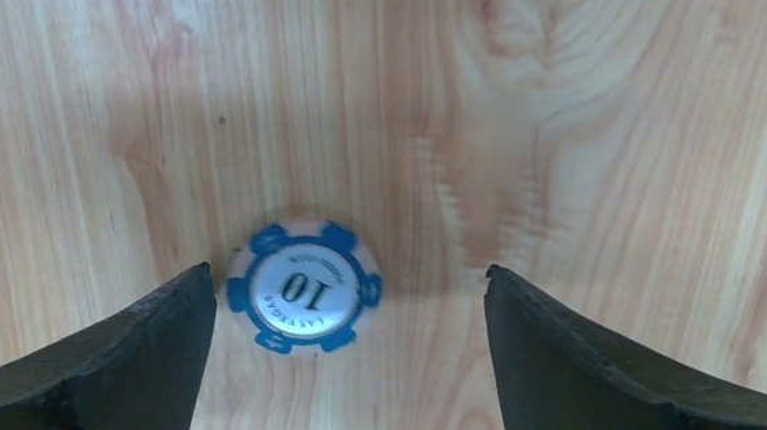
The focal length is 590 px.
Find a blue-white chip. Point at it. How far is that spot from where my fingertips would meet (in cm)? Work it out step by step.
Where the fingertips would meet: at (348, 279), depth ≈ 14.9 cm
Blue-white chip: at (305, 283), depth ≈ 14.7 cm
Ahead = object depth − fingertip depth = 14.7 − 14.9 = -0.2 cm
Right of the fingertips ≈ -1.1 cm
Down from the fingertips ≈ 0.1 cm
Total distance = √(ahead² + right² + down²) = √((-0.2)² + (-1.1)² + 0.1²) = 1.1 cm
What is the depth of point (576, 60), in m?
0.139
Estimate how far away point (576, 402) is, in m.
0.091
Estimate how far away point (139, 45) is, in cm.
13.0
